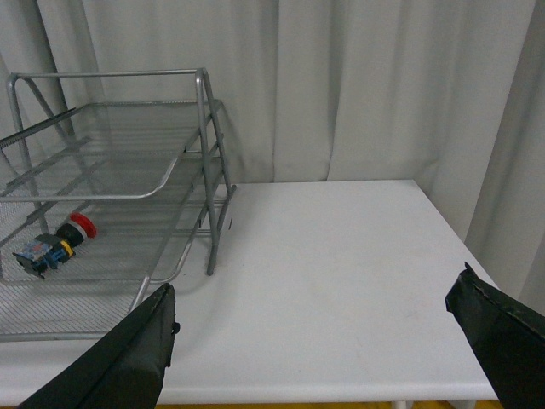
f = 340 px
Report the depth value at point (94,120).
A) 0.131 m
B) 0.225 m
C) 0.385 m
D) 0.659 m
-> D
Which one is more distant from the lens: point (375,34) or point (148,323)?
A) point (375,34)
B) point (148,323)
-> A
does the camera sit more than 0.2 m from point (220,273)
A) No
B) Yes
-> B
Point (415,187) and point (220,273): distance?
A) 0.463 m
B) 0.796 m
-> A
